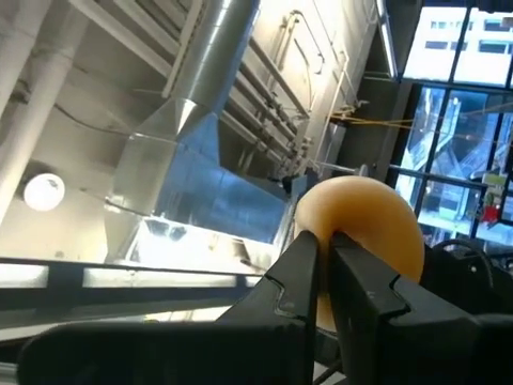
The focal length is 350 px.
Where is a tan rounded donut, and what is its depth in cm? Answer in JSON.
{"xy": [351, 204], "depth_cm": 10.8}
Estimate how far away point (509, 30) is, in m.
4.216
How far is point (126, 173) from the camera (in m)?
2.054
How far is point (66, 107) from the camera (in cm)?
198.6
